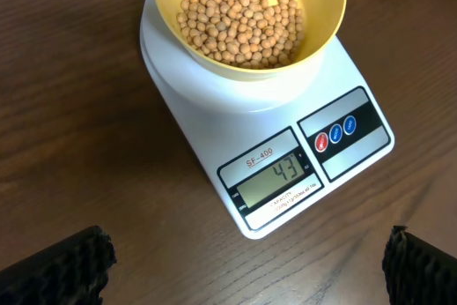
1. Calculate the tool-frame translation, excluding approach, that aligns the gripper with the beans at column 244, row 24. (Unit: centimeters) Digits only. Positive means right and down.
[-0.4, -6.1]
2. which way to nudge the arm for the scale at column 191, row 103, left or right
left
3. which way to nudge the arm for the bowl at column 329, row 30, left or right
right
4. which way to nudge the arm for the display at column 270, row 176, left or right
right
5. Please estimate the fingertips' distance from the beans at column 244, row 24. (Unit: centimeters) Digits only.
15.9
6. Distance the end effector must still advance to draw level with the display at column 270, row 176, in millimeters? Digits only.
115
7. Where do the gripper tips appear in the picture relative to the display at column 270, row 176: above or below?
below
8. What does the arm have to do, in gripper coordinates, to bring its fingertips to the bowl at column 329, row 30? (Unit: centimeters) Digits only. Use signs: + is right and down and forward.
[5.0, -5.9, 12.2]
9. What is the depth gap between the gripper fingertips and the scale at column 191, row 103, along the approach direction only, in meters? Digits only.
0.137
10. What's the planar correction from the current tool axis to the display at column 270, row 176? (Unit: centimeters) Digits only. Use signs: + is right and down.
[1.6, 4.4]
